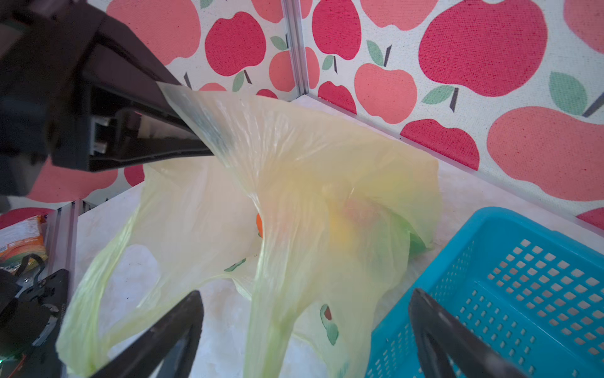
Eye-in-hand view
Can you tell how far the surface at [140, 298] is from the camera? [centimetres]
Around 35.2 cm.
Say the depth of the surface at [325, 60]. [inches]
Approximately 25.7 in.
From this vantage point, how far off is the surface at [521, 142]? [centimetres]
37.0 cm or so.
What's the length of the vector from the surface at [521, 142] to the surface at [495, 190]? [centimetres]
approx 8.8 cm
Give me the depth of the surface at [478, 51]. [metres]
0.360 m or so.
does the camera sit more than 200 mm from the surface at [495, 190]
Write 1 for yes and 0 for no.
1
